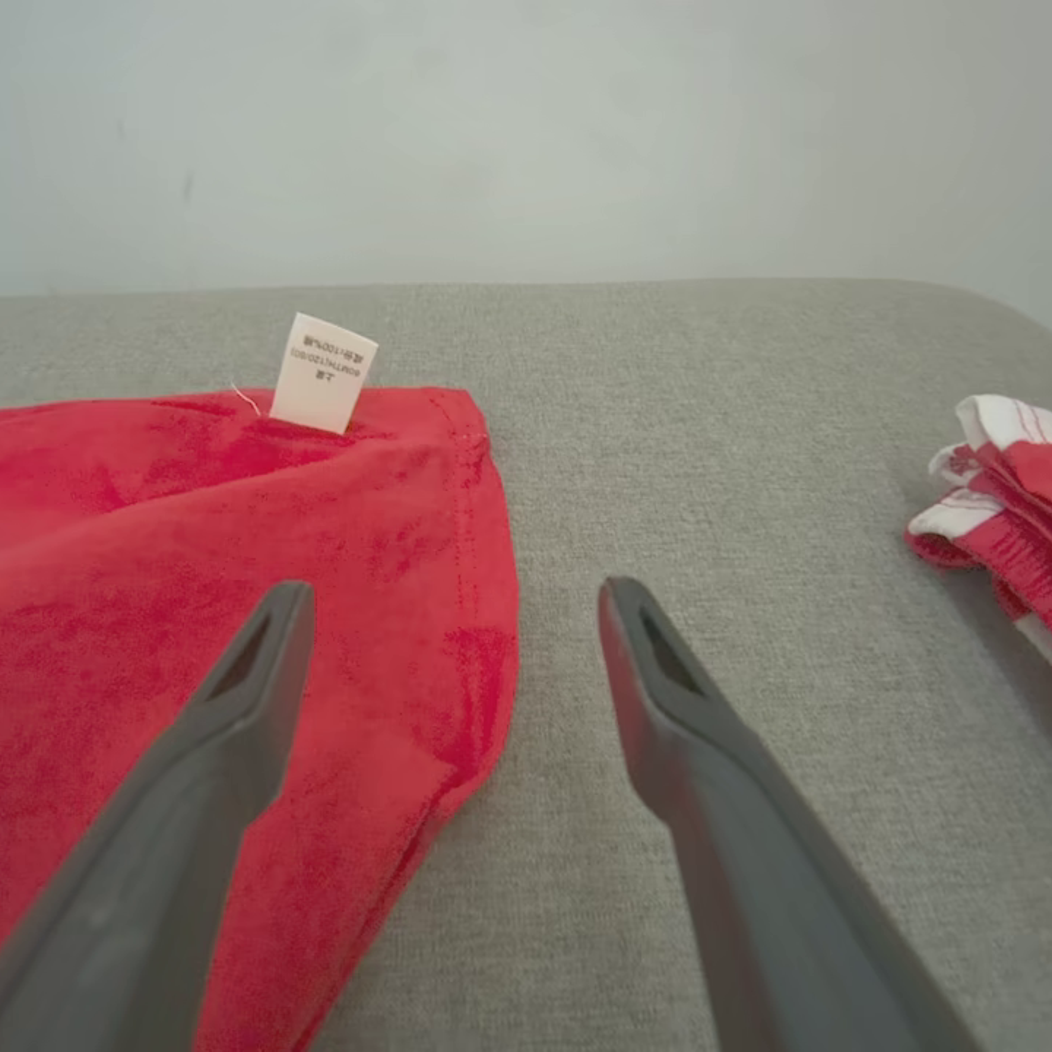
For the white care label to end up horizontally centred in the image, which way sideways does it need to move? Right
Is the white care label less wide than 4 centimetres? Yes
